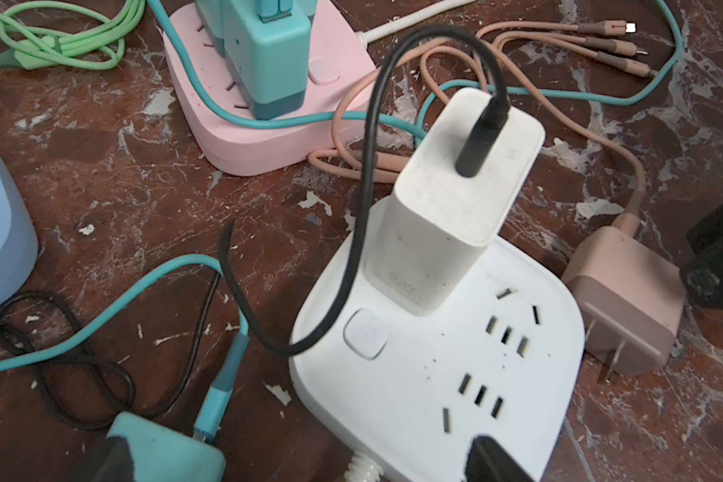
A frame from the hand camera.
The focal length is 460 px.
### If the white socket block near (433, 362) were moved to the other side of the pink socket block near (243, 149), which way would it travel in the picture, left or right?
left

### Mirror this picture across its horizontal midline: is the pink socket block near (243, 149) now left or right of centre?
left

